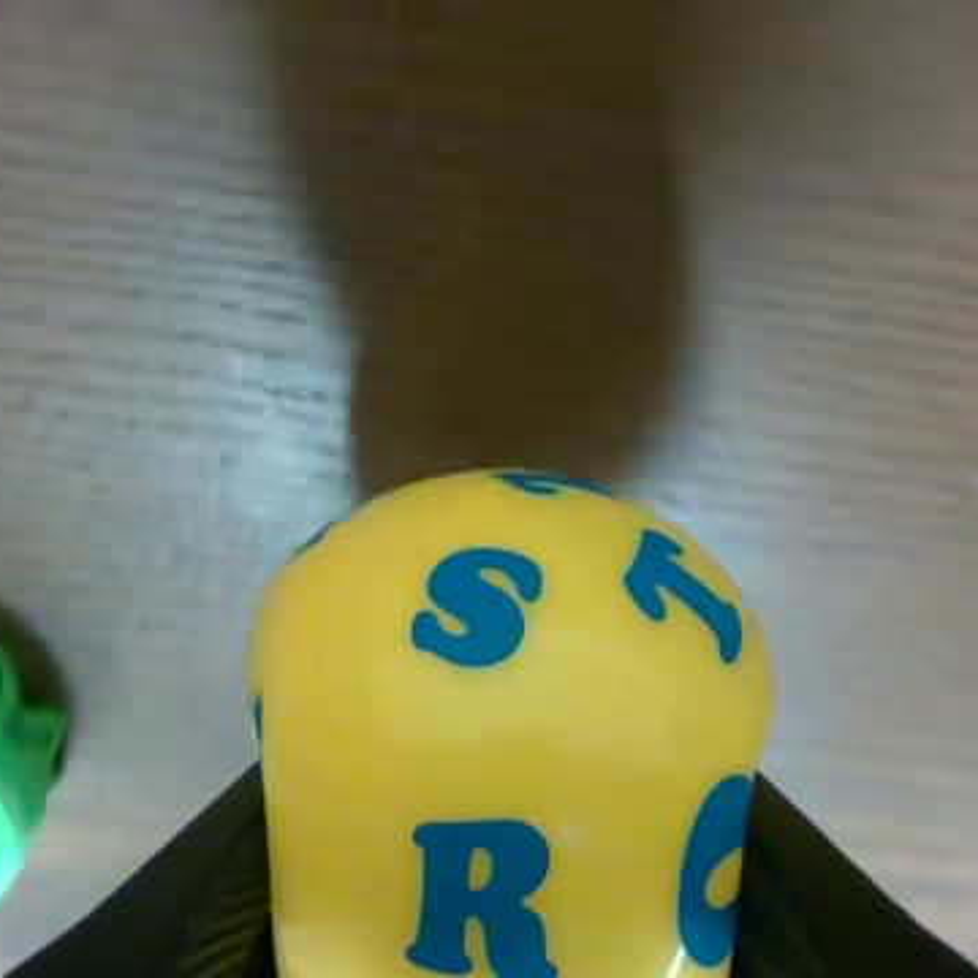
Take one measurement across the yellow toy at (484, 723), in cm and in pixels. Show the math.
Physical size ≈ 4.3 cm
Opposite edges: (259, 723), (772, 723)
Size in the image = 772 - 259 = 513 px
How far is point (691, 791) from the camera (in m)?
0.07
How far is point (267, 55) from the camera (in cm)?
10.5
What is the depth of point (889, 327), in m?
0.12
